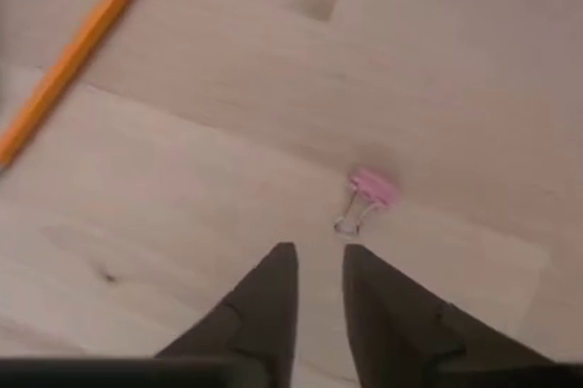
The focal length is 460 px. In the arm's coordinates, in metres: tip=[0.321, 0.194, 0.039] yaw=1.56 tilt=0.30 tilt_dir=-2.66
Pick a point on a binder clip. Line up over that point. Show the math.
Binder clip: pixel (365, 196)
Spot straight below the gripper: (332, 221)
Error right in the image: about 0.012 m
Error up in the image: about 0.009 m
Image right, in the arm's axes = (cos(yaw), sin(yaw)) = (cos(1.56), sin(1.56)) = (0.011, 1.000)
Image up, in the arm's axes = (-sin(yaw), cos(yaw)) = (-1.000, 0.011)
Move = error right * image right + error up * image up = 0.012 * (0.011, 1.000) + 0.009 * (-1.000, 0.011) = (-0.009, 0.012) m
Target = tip + move = (0.321, 0.194) + (-0.009, 0.012) = (0.312, 0.206) m
Distance to move = sqrt((-0.009)^2 + 0.012^2) = 0.015 m
Lined up before moving (within 0.02 m)? 0.015 < 0.02, so yes
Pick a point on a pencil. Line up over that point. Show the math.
Pencil: pixel (80, 45)
Spot straight below the gripper: (332, 221)
Error right in the image: about -0.089 m
Error up in the image: about 0.061 m
Image right, in the arm's axes = (cos(yaw), sin(yaw)) = (cos(1.56), sin(1.56)) = (0.011, 1.000)
Image up, in the arm's axes = (-sin(yaw), cos(yaw)) = (-1.000, 0.011)
Move = error right * image right + error up * image up = -0.089 * (0.011, 1.000) + 0.061 * (-1.000, 0.011) = (-0.062, -0.088) m
Target = tip + move = (0.321, 0.194) + (-0.062, -0.088) = (0.259, 0.106) m
Distance to move = sqrt((-0.062)^2 + (-0.088)^2) = 0.108 m
Lined up before moving (within 0.02 m)? 0.108 >= 0.02, so no
